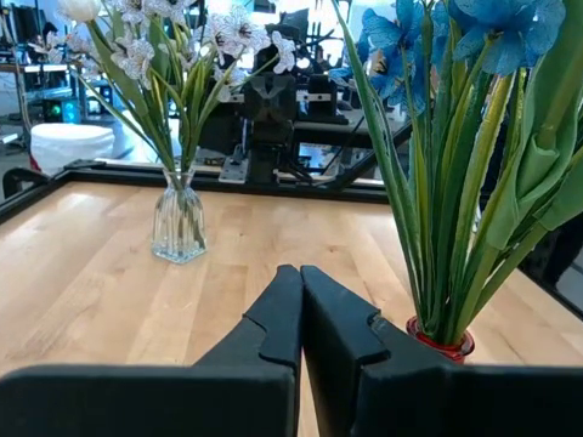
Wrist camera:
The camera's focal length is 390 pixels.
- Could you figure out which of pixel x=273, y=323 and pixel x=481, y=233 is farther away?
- pixel x=481, y=233
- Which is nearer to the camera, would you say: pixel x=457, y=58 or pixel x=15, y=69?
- pixel x=457, y=58
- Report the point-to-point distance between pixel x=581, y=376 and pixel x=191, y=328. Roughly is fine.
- 36 cm
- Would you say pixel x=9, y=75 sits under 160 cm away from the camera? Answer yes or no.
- no
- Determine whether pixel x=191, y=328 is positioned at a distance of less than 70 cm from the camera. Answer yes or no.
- yes
